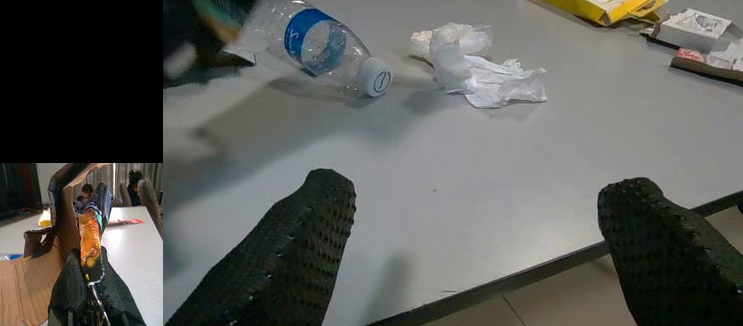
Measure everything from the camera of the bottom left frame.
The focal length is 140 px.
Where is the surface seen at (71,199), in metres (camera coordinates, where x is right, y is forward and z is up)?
(-0.008, 0.112, 0.036)

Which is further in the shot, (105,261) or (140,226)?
(140,226)

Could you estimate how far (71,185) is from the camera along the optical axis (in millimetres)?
111

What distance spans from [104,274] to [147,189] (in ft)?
3.57

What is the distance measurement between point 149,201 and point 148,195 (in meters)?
0.04

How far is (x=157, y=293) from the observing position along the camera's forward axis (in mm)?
202

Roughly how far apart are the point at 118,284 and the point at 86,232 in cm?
3.1

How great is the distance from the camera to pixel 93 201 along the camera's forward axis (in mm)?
93

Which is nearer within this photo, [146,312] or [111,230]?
[146,312]

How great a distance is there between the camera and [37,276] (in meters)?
0.15

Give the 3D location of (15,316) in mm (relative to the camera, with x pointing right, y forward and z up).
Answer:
(-61, 123, -66)

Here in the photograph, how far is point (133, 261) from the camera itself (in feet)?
0.94

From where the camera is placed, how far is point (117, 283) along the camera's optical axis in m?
0.06

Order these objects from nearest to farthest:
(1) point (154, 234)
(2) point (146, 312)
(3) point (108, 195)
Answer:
(3) point (108, 195)
(2) point (146, 312)
(1) point (154, 234)

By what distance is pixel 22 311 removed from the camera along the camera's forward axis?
126 mm

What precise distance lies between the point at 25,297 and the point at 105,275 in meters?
0.10

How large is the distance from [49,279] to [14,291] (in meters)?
0.04

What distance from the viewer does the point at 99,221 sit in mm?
84

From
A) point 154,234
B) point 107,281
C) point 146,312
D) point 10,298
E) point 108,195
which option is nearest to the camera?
point 107,281

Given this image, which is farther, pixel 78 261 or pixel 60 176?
pixel 60 176

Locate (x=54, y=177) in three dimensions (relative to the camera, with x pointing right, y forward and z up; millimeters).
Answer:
(-24, 118, 59)

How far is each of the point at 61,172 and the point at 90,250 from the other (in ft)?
0.29

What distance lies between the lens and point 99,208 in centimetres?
9.2
